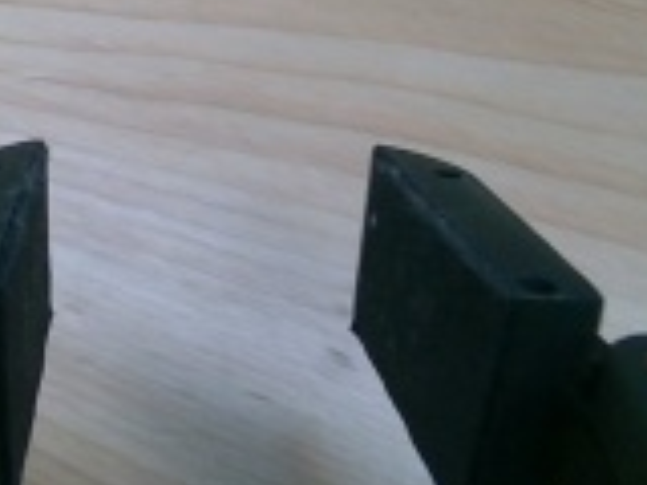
Q1. I'd like the distance from the camera to point (410,390). Give it in inches.
A1. Estimated at 3.8 inches.

Q2. How far is point (289,244) from point (143,216)? Give it in inches.
A2. That's roughly 1.0 inches.

Q3. Does the gap between the lens and point (143,216) exceed 3 inches?
A3. yes

Q4. Tell me the distance from the camera to point (515,381). Give it in inches.
A4. 3.1 inches from the camera.

Q5. Is point (289,244) more than 3 inches from where the picture was taken?
A5. yes

Q6. What distance separates point (365,454) from the camera? Give it in inches.
A6. It's 5.2 inches away.

Q7. What's the distance to point (46,406) from the camera position? Give it in inches.
A7. Somewhere near 5.1 inches.

